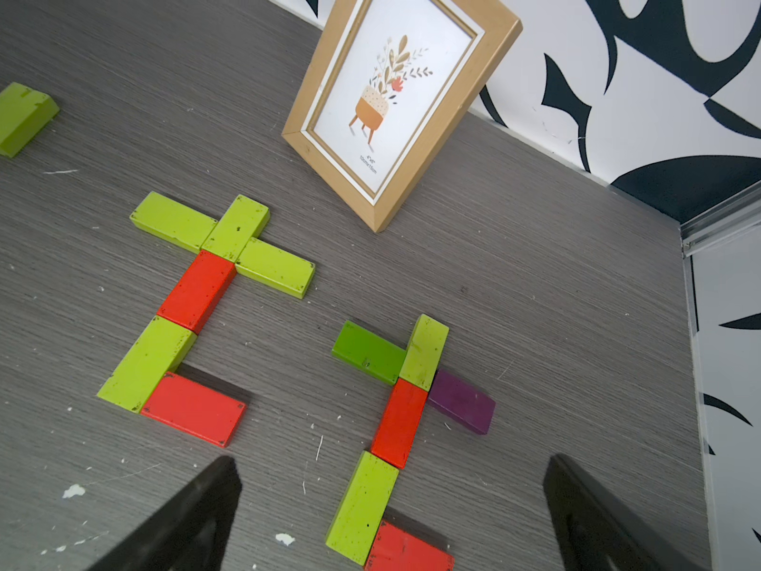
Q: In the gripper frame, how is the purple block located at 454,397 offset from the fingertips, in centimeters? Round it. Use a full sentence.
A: Move the gripper 5 centimeters right, 11 centimeters down and 14 centimeters forward.
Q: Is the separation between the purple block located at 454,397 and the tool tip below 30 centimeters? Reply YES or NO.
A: YES.
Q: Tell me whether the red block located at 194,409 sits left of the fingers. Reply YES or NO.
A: YES.
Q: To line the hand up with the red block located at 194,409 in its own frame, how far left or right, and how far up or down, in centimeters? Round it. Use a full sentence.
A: It's 14 centimeters left and 8 centimeters down in the gripper's frame.
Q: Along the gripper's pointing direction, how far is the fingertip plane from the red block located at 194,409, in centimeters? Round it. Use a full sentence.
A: The along-axis distance from the fingertips to the red block located at 194,409 works out to 10 centimeters.
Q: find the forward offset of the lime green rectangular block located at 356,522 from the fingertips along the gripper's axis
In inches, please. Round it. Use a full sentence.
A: Along where the gripper points, the separation between its tips and the lime green rectangular block located at 356,522 is 3 inches.
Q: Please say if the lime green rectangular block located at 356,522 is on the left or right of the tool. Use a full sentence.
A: To grasp the lime green rectangular block located at 356,522, the jaws have to slide left.
